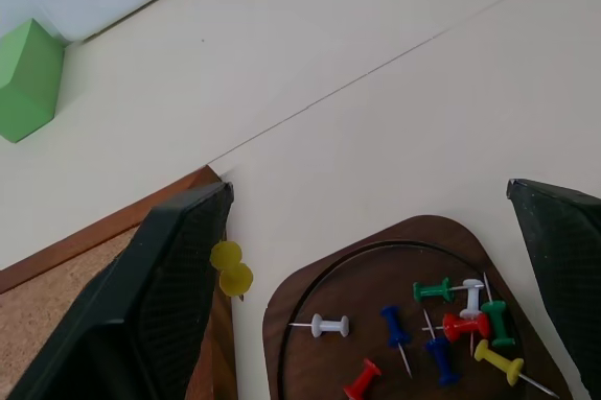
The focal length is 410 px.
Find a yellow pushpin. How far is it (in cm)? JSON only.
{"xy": [235, 280], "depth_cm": 9.0}
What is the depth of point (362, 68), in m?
0.269
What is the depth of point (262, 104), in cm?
28.6
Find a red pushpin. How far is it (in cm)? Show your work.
Position in the image: (454, 325)
Endpoints: (443, 327), (489, 327)
Apparent size = 489 - 443 = 46 px
Real size ≈ 1.5 cm
Distance from the camera = focal length · real size / apparent size = 410 · 1.5 / 46 = 13.4 cm
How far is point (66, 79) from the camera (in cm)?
48.9
